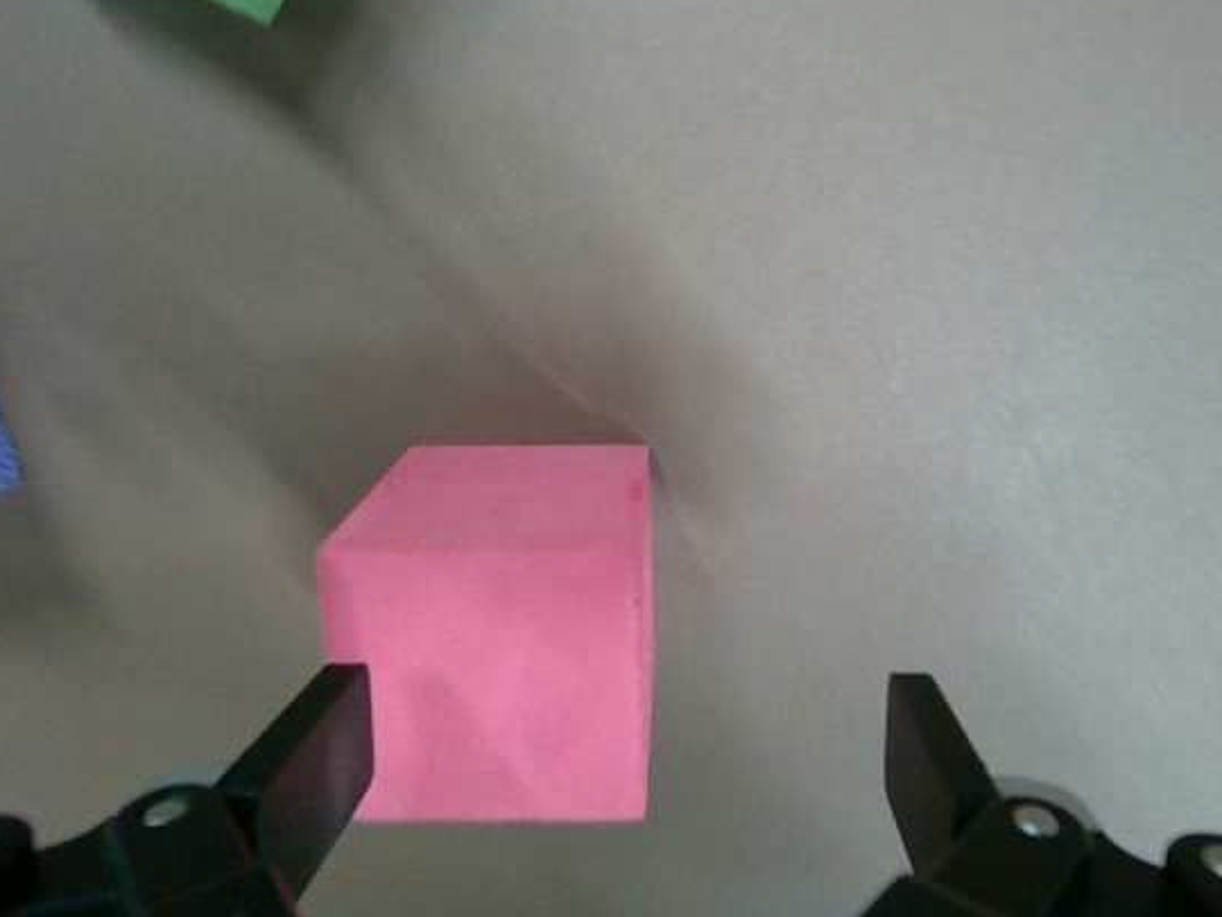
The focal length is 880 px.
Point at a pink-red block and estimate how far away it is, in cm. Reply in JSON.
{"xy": [489, 578], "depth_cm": 15.3}
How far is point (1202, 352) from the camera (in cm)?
21.2
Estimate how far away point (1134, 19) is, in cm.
19.3
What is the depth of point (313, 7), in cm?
19.0
